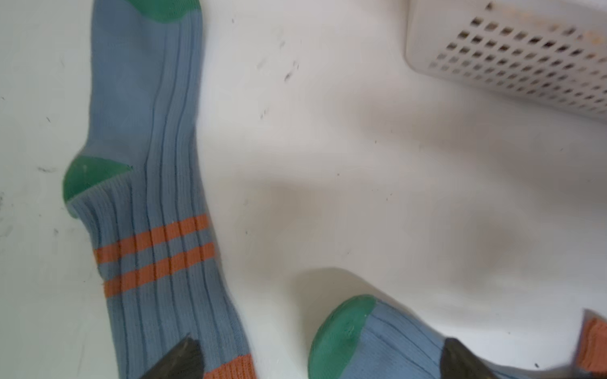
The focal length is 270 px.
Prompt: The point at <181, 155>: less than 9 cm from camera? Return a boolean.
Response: False

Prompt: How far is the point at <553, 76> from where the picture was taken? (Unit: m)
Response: 0.201 m

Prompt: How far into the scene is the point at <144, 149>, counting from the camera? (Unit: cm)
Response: 19.8 cm

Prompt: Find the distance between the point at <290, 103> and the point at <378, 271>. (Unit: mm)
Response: 144 mm

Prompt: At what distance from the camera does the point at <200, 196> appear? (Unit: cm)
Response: 19.7 cm

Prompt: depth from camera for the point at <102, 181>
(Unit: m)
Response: 0.184 m

